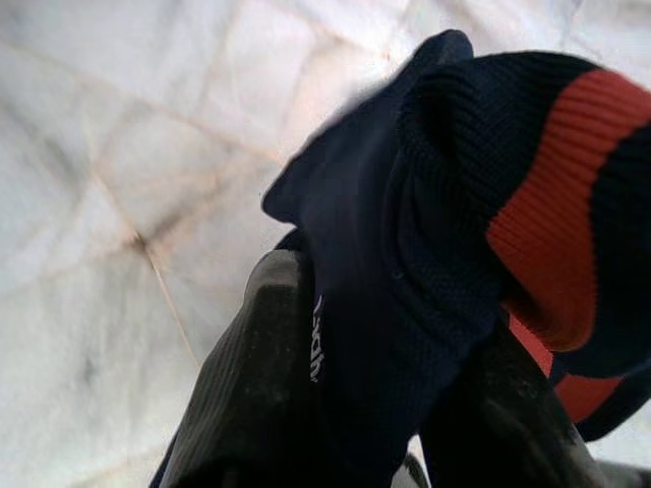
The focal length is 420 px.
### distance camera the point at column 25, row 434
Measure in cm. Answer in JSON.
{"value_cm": 63.8}

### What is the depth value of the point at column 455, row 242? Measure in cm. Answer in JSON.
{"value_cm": 5.8}

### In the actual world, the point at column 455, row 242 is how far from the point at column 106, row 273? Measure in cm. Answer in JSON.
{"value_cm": 73.4}

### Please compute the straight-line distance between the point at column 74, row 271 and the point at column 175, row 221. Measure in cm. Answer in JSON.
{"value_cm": 18.3}

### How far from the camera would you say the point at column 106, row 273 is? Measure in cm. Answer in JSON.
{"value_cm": 67.6}

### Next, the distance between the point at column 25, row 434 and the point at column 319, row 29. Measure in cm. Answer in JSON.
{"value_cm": 81.8}

